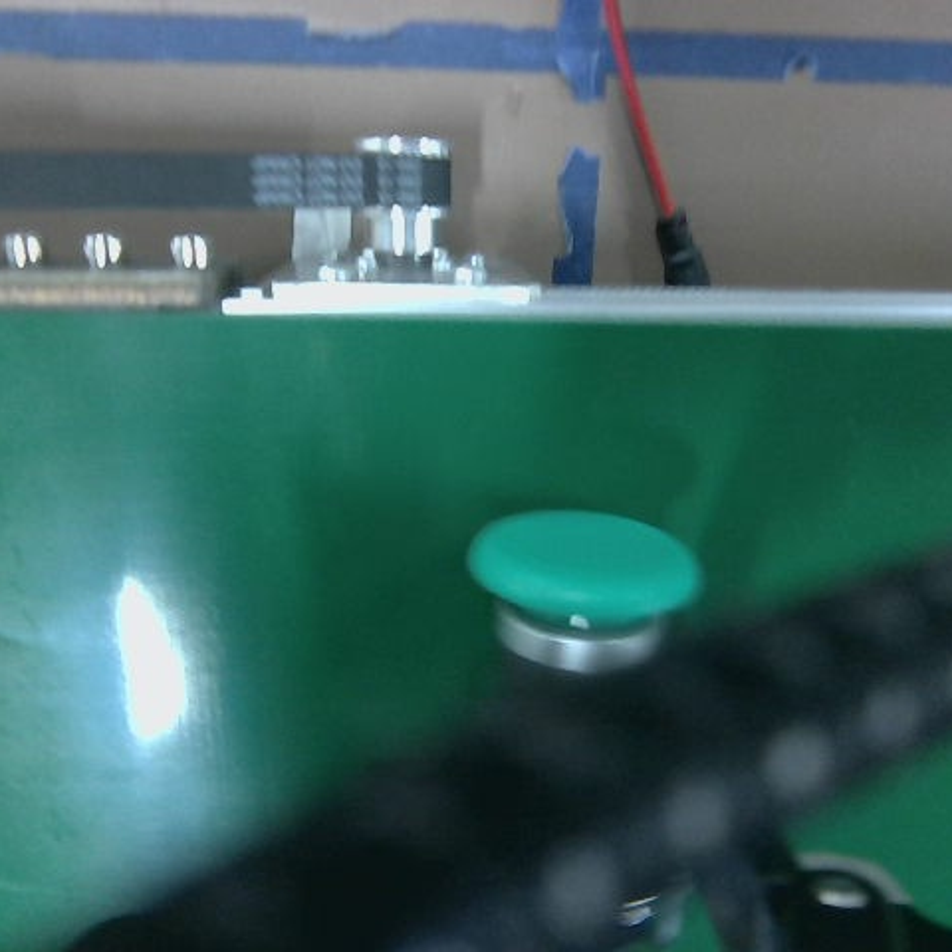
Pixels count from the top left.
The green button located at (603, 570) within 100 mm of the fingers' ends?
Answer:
yes
